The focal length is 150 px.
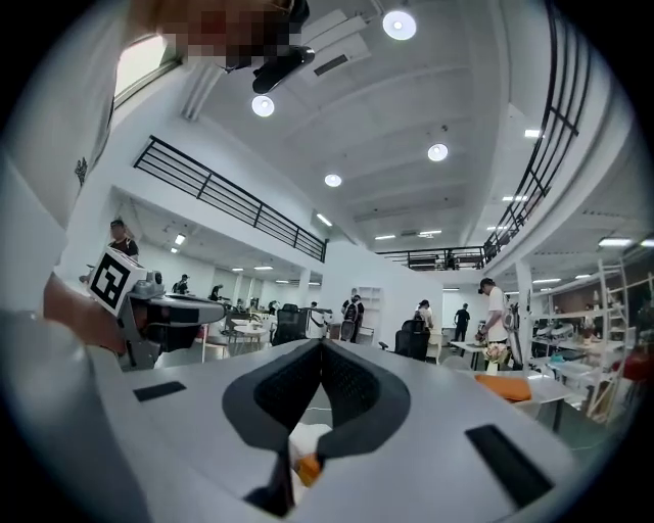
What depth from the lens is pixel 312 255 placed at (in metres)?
5.618

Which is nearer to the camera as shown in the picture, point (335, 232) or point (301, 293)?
point (301, 293)

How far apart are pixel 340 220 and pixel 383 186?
8.062ft

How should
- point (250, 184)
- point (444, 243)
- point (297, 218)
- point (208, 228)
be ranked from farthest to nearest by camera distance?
point (444, 243) → point (297, 218) → point (250, 184) → point (208, 228)

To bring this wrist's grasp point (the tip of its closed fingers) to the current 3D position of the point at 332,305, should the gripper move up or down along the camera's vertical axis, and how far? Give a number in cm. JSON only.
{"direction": "down", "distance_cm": 135.3}

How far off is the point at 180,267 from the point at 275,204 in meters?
5.153

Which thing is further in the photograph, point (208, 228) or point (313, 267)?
point (313, 267)

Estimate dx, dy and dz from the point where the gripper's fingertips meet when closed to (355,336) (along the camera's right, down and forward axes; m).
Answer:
(0.742, 1.699, 3.363)

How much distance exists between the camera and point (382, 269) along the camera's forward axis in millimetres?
4494

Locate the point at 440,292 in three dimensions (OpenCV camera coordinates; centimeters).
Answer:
(311.9, 77.6, 353.1)

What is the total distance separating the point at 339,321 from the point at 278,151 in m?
5.925

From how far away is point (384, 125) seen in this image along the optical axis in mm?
3332

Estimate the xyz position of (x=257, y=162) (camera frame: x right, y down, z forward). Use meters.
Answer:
(-2.018, -3.022, 3.928)

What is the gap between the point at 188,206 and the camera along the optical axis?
7.851 ft

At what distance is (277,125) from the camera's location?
3.644 m

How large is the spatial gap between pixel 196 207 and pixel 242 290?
6.367 metres

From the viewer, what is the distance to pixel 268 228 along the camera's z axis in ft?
13.939

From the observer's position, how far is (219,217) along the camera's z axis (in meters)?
2.929

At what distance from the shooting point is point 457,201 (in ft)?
17.102

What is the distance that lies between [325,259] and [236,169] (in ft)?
13.570

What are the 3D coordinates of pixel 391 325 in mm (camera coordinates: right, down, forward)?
(1850, 1694, 3880)

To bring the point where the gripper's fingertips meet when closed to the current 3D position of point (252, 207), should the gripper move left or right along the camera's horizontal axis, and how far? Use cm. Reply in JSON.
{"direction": "left", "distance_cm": 192.8}

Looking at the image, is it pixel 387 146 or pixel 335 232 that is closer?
pixel 387 146

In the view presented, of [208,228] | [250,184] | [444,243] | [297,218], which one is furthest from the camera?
[444,243]

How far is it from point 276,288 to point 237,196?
6661 millimetres

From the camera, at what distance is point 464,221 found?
5979 millimetres

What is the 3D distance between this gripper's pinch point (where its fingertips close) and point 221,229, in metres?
3.711
